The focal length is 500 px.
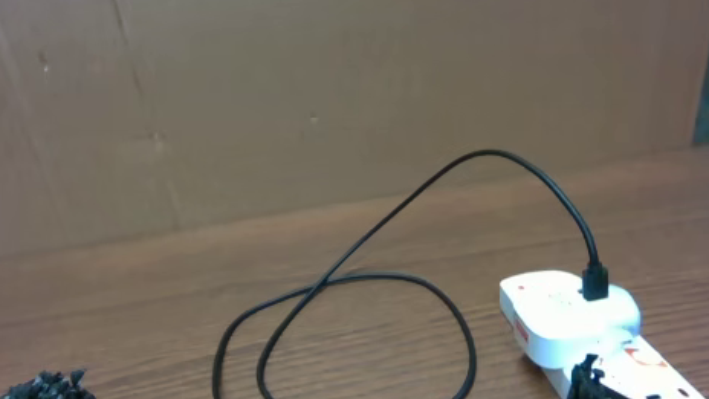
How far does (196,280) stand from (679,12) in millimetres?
628

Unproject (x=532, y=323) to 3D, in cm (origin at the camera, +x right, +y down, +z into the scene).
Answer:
(11.1, 7.8, 31.4)

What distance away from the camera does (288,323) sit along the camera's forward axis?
42.1 centimetres

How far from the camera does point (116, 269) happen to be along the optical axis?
553 millimetres

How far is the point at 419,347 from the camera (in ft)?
1.239

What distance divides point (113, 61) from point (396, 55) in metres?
0.324

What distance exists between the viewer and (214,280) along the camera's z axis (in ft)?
1.654

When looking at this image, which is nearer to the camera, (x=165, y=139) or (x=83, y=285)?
(x=83, y=285)

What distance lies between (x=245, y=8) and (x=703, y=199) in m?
0.532

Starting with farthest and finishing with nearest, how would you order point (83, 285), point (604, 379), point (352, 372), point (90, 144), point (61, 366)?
point (90, 144) → point (83, 285) → point (61, 366) → point (352, 372) → point (604, 379)

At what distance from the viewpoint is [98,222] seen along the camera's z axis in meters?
0.622

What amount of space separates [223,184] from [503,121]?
35.8cm

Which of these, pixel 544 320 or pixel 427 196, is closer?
pixel 544 320

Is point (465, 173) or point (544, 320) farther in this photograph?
point (465, 173)

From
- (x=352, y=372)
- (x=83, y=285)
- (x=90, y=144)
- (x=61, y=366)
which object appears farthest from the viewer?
(x=90, y=144)

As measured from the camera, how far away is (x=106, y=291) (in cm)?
51.2

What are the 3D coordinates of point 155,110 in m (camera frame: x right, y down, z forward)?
(-0.237, -0.105, 0.579)

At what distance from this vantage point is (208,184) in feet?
2.032

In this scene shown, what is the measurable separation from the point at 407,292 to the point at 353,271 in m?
0.067

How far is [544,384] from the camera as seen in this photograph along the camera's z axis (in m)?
0.331

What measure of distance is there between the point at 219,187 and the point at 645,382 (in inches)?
19.31

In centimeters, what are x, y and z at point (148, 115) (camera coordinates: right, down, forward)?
(-24.5, -10.0, 58.0)

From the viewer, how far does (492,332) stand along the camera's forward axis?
1.265 ft
